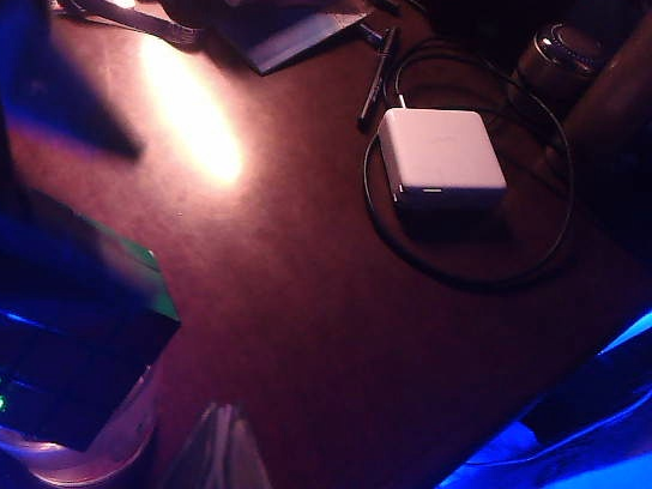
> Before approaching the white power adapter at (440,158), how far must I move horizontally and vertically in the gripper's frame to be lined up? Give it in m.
Right: 0.124 m; down: 0.102 m
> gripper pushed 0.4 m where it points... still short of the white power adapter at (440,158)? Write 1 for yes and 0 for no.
0
